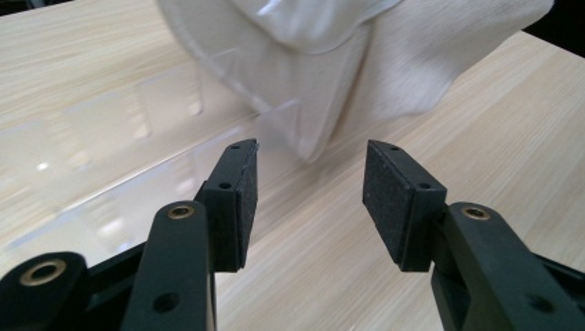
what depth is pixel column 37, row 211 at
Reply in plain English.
The range from the camera to pixel column 37, row 211 is 188 millimetres.
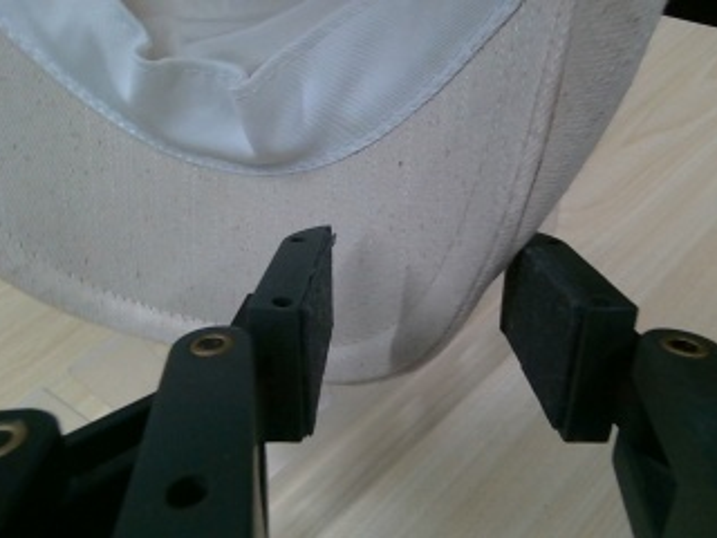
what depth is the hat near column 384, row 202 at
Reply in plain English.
The range from the camera to the hat near column 384, row 202 is 130 millimetres.
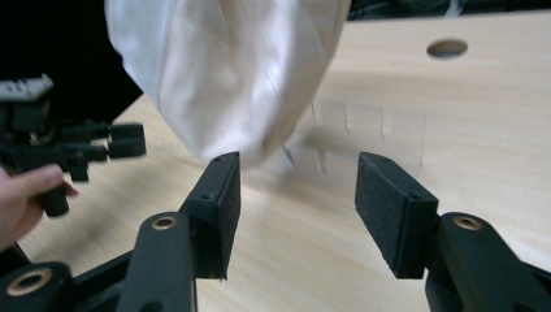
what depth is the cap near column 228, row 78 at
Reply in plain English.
The range from the camera to the cap near column 228, row 78 is 186 millimetres.
